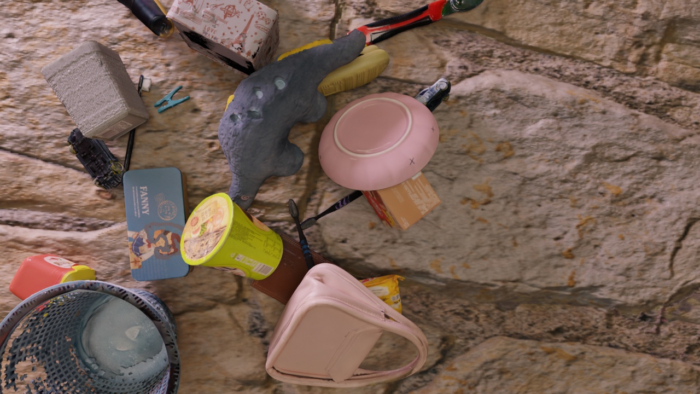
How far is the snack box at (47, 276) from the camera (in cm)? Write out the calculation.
Edge pixels: (9, 290), (91, 268)
Physical size ≈ 12.5 cm
Size in pixels = √((91 − 9)² + (290 − 268)²) = 85 px
Focal length ≈ 500 px
Distance from the camera = focal length × physical size ÷ size in pixels = 500 × 12.5 ÷ 85 = 73.5 cm
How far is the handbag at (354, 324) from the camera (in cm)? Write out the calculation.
Edge pixels: (270, 341), (427, 342)
Physical size ≈ 23.8 cm
Size in pixels = √((427 − 270)² + (342 − 341)²) = 157 px
Distance from the camera = focal length × physical size ÷ size in pixels = 500 × 23.8 ÷ 157 = 75.8 cm
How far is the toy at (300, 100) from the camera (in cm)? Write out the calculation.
Edge pixels: (335, 39), (246, 209)
Physical size ≈ 28.2 cm
Size in pixels = √((335 − 246)² + (209 − 39)²) = 192 px
Distance from the camera = focal length × physical size ÷ size in pixels = 500 × 28.2 ÷ 192 = 73.4 cm
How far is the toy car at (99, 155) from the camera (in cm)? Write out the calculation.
Edge pixels: (74, 128), (116, 186)
Physical size ≈ 11.0 cm
Size in pixels = √((116 − 74)² + (186 − 128)²) = 72 px
Distance from the camera = focal length × physical size ÷ size in pixels = 500 × 11.0 ÷ 72 = 76.4 cm
